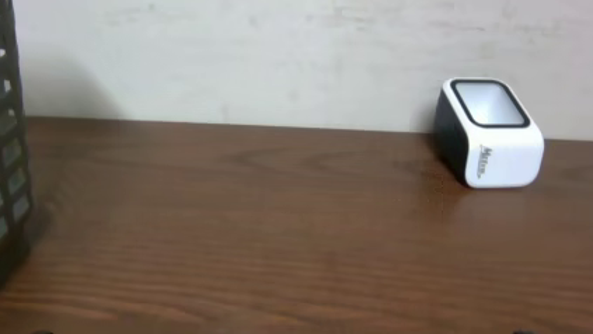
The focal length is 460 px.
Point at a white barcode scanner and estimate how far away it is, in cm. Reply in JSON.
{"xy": [488, 134], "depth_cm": 47.3}
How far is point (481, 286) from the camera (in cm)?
36.7
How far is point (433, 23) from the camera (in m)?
0.552
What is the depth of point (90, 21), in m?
0.555
